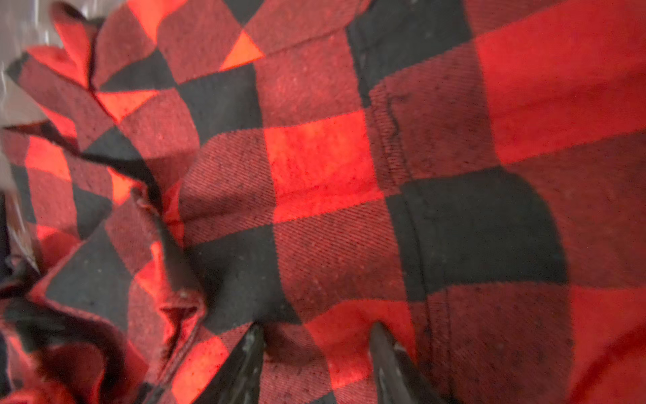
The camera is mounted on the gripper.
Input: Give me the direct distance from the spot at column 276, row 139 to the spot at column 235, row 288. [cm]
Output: 6.0cm
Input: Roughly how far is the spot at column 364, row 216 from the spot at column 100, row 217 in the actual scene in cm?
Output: 12.7cm
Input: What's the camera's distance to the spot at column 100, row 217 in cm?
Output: 11.2cm
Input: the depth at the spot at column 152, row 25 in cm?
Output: 10.6cm
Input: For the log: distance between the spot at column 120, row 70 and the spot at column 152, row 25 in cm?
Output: 2.6cm
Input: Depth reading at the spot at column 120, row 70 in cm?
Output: 11.1cm
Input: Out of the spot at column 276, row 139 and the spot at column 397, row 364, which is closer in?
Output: the spot at column 397, row 364
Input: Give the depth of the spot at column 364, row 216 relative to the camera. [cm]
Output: 8.2cm
